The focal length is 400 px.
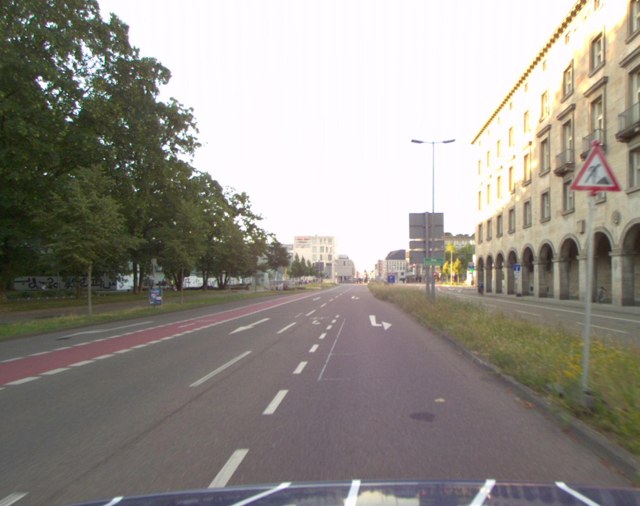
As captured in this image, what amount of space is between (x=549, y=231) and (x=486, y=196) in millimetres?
17644

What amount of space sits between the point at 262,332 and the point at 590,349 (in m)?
9.31

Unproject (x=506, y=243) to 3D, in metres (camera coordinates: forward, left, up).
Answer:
(39.75, -19.58, 0.91)

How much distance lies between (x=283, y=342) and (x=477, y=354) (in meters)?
5.30

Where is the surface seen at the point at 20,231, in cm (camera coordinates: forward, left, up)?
(1995, 1367, 91)

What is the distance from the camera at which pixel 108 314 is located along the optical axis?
21558mm

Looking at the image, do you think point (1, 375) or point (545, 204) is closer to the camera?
point (1, 375)

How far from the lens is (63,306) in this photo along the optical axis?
79.0 ft

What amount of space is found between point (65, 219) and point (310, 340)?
1697 cm

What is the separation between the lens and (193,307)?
1026 inches

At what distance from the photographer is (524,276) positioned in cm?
3528

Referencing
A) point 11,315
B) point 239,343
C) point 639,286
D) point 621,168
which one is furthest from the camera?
point 639,286

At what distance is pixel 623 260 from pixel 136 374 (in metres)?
24.7

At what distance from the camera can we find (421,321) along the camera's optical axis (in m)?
13.3

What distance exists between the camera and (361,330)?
1270cm

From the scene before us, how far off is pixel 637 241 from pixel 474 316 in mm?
14905

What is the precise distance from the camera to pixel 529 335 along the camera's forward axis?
898cm

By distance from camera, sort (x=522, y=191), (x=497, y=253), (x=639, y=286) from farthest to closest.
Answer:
(x=497, y=253)
(x=522, y=191)
(x=639, y=286)

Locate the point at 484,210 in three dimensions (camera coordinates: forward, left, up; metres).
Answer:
(47.70, -20.57, 5.13)

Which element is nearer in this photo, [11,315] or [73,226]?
[73,226]

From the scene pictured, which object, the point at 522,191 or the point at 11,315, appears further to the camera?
the point at 522,191

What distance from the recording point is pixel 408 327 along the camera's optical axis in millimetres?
12958

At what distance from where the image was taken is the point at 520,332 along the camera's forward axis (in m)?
9.44
